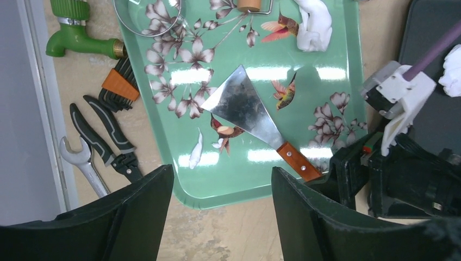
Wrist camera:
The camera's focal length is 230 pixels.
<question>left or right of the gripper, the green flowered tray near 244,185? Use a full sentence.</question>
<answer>For alignment with the green flowered tray near 244,185, the direction of travel is right.</answer>
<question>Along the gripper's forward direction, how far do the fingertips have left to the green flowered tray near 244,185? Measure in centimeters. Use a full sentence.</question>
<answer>Moving straight along its axis, the tool tip reaches the level of the green flowered tray near 244,185 after 10.9 cm.</answer>
